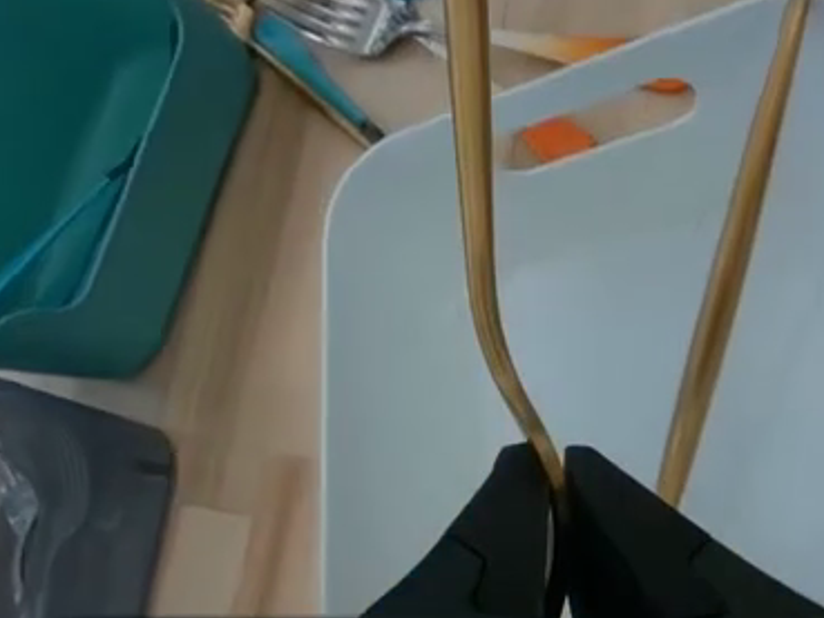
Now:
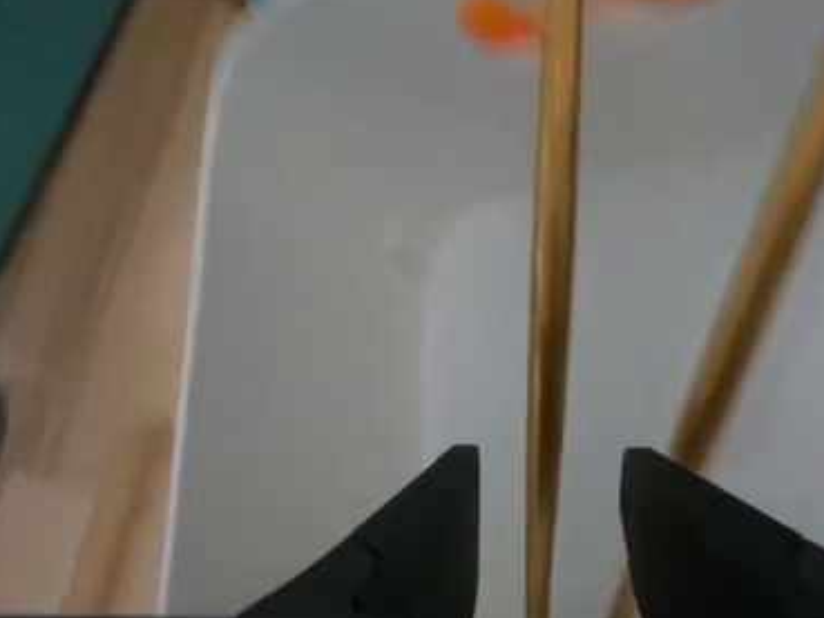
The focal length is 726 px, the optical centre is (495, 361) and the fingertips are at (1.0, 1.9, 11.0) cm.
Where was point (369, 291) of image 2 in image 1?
[445, 352]
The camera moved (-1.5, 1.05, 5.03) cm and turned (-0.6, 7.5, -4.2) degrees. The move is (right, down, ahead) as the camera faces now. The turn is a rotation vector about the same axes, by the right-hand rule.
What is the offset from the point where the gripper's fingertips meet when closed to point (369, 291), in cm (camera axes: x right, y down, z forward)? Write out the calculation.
Match in image 1: (445, 352)
Lens distortion: small
Corrected for the turn = (445, 352) rotated by (0.6, -7.5, 4.2) degrees = (349, 337)
Parallax in y = 337 - 291 = 46 px
Pixels from centre = 337 - 361 = -24 px
Depth = (focal length * move down - pixels from centre * move ahead) / parallax = (726 * 1.05 - (-24) * 5.03) / 46 = (762.3 - (-120.72)) / 46 = 883.02 / 46 = 19.2 cm
Right of the camera = (x - centre x) * depth / focal length = (369 - 495) * 19.2 / 726 = -3.3 cm
Down from the camera = (y - centre y) * depth / focal length = (291 - 361) * 19.2 / 726 = -1.9 cm
Offset = (right, down, depth) - fingertips = (-3.3, -1.9, 19.2) - (1.0, 1.9, 11.0) = (-4.3, -3.8, 8.2) cm
Would closing now pinch that exact spot? no
